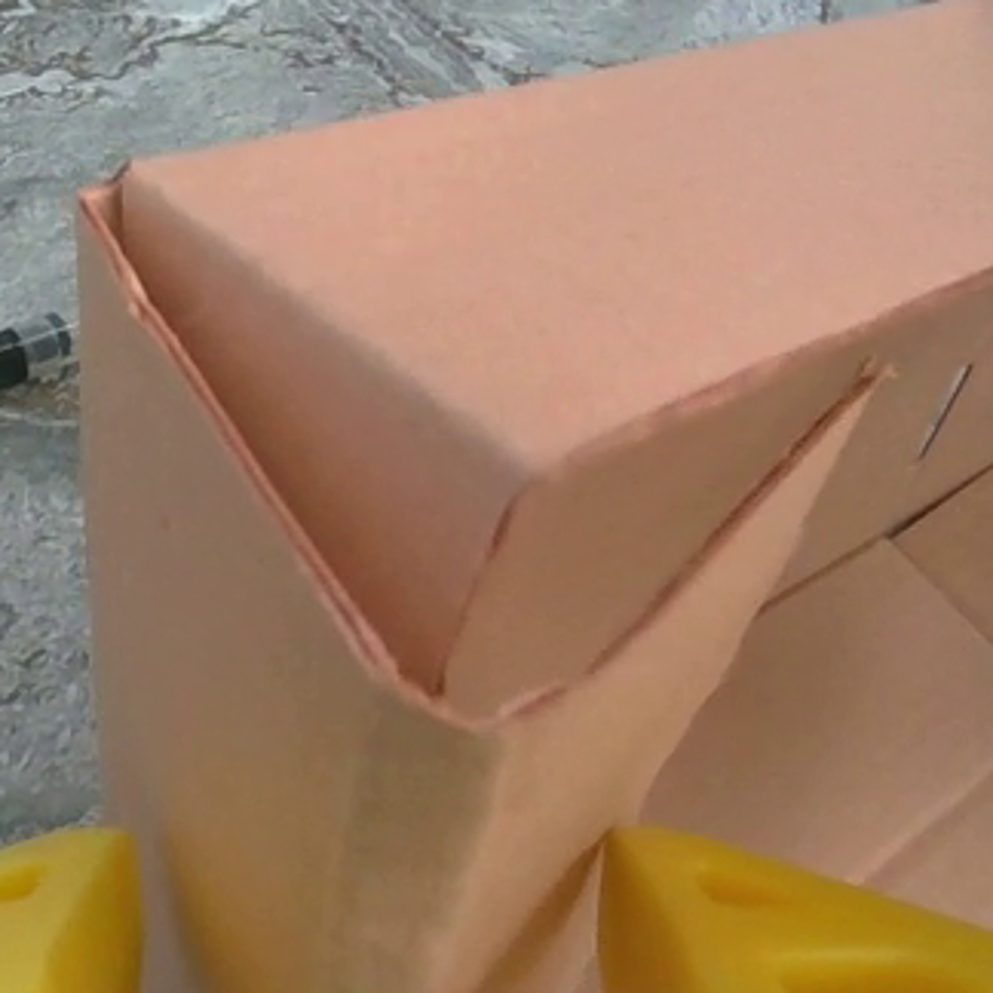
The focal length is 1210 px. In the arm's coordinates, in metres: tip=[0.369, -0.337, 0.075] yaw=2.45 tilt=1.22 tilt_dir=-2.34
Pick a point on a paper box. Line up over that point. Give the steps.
Paper box: at (593, 455)
Spot straight below the gripper: (369, 895)
Offset right in the image ≈ -0.002 m
Offset up in the image ≈ -0.003 m
Image right, in the arm's axes = (cos(yaw), sin(yaw)) = (cos(2.45), sin(2.45)) = (-0.770, 0.638)
Image up, in the arm's axes = (-sin(yaw), cos(yaw)) = (-0.638, -0.770)
Move = offset right · image right + offset up · image up = -0.002 · (-0.770, 0.638) + (-0.003) · (-0.638, -0.770) = (0.003, 0.001) m
New position = tip + move = (0.369, -0.337) + (0.003, 0.001) = (0.372, -0.336) m
Length of the move = √(0.003² + 0.001²) = 0.003 m
Lined up already (within 0.02 m)? 0.003 < 0.02, so yes
